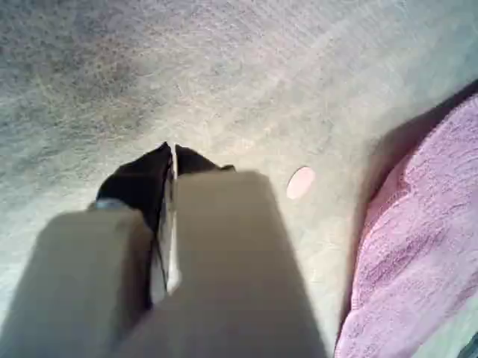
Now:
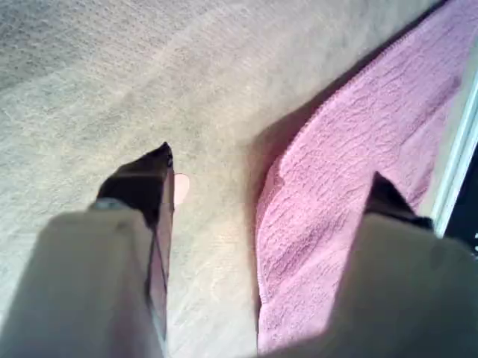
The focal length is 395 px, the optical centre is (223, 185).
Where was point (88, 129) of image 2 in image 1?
[241, 112]
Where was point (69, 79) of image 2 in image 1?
[237, 61]
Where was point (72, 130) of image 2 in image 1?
[228, 112]
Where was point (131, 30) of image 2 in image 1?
[297, 17]
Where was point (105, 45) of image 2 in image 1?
[274, 30]
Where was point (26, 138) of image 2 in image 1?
[190, 115]
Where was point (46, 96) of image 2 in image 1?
[215, 76]
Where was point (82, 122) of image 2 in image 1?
[238, 105]
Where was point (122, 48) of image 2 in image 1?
[286, 34]
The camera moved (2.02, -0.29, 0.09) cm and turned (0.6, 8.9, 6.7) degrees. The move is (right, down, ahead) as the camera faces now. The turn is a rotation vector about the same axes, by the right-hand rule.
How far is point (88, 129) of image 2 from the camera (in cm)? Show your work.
In image 1: (241, 112)
Lens distortion: small
With the camera's turn undone = (241, 112) rotated by (-0.6, -8.9, -6.7) degrees = (171, 118)
Disparity in x = 171 - 88 = 83 px
Pixels from centre = 171 - 223 = -52 px
Depth = (focal length * move right - pixels from centre * move ahead) / disparity = (395 * 2.02 - (-52) * 0.09) / 83 = (797.9 - (-4.68)) / 83 = 802.58 / 83 = 9.7 cm
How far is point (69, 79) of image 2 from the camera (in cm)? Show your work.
In image 1: (237, 61)
Lens distortion: small
With the camera's turn undone = (237, 61) rotated by (-0.6, -8.9, -6.7) degrees = (161, 67)
Disparity in x = 161 - 69 = 92 px
Pixels from centre = 161 - 223 = -62 px
Depth = (focal length * move right - pixels from centre * move ahead) / disparity = (395 * 2.02 - (-62) * 0.09) / 92 = (797.9 - (-5.58)) / 92 = 803.48 / 92 = 8.7 cm
